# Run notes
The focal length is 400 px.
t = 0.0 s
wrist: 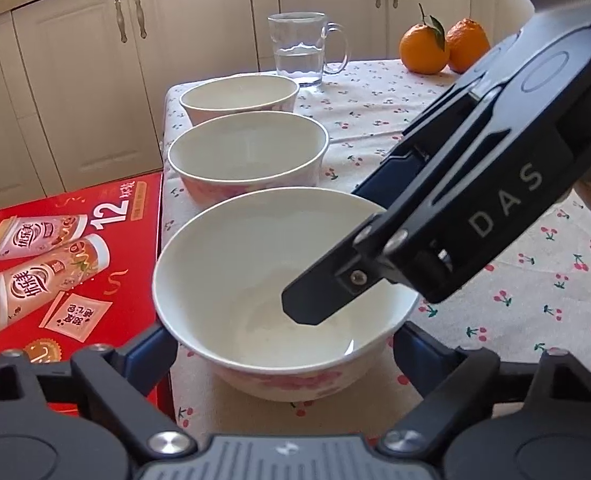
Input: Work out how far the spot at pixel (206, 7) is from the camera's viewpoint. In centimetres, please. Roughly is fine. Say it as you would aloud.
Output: one hundred three centimetres
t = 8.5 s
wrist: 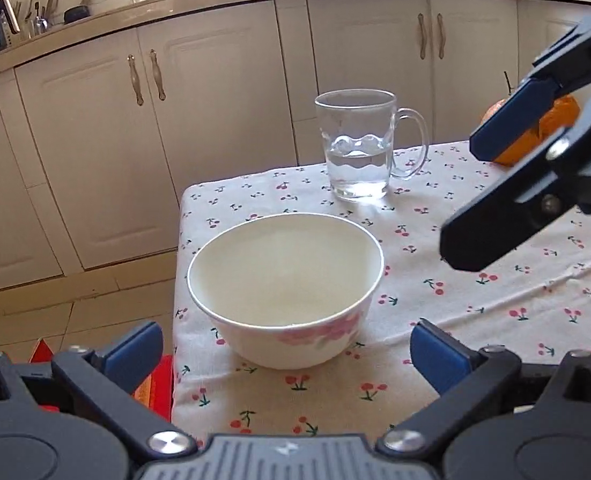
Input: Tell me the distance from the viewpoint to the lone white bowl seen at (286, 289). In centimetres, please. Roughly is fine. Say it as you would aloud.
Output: twenty-seven centimetres
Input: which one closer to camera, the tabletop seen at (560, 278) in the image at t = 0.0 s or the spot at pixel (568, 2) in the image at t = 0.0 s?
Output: the spot at pixel (568, 2) in the image at t = 0.0 s
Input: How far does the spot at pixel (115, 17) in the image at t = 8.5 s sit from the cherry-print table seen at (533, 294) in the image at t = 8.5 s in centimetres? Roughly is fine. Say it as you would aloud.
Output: one hundred three centimetres
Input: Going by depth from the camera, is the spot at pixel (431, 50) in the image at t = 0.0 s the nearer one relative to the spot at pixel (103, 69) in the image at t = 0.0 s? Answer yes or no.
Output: yes
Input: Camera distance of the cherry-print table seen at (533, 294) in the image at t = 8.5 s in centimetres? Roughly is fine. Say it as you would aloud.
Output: twenty-four centimetres
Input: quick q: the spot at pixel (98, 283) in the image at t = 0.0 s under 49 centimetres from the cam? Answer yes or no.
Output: yes
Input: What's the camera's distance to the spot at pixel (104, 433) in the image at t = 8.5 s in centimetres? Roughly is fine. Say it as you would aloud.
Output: five centimetres
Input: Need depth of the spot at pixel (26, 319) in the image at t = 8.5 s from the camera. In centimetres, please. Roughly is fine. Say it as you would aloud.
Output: one hundred fourteen centimetres
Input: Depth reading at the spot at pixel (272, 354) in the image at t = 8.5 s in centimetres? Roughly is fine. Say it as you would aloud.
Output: twenty centimetres
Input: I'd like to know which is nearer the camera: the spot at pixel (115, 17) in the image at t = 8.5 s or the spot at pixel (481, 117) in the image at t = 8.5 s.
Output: the spot at pixel (115, 17) in the image at t = 8.5 s
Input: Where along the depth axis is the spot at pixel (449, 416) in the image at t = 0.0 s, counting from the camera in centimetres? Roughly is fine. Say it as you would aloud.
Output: seven centimetres
